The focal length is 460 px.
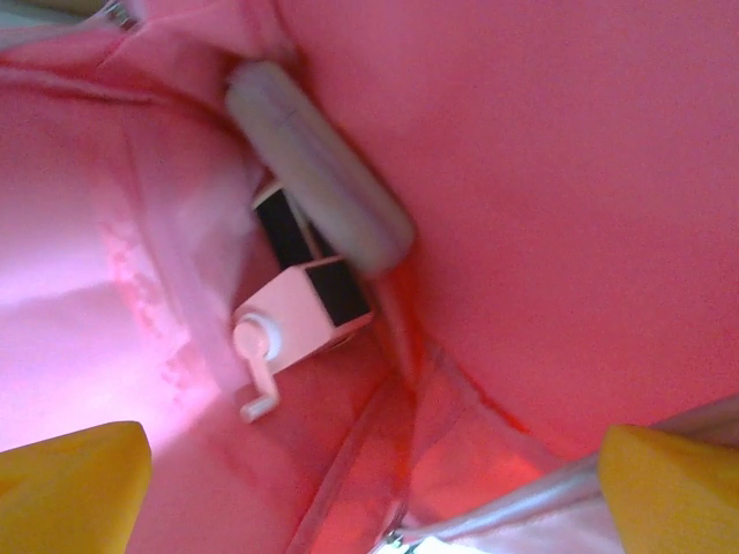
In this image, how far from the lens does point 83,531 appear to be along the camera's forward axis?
0.074 metres

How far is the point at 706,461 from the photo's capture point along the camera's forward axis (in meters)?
0.074

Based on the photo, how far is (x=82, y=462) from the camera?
7.4 cm

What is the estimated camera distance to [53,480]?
0.068 metres

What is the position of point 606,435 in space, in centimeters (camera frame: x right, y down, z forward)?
(4.9, 3.2, 9.3)

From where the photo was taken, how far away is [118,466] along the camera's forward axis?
8.4 cm

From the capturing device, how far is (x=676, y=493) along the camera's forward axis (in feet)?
0.239

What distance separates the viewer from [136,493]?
91 millimetres

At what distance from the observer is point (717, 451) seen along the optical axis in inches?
3.04
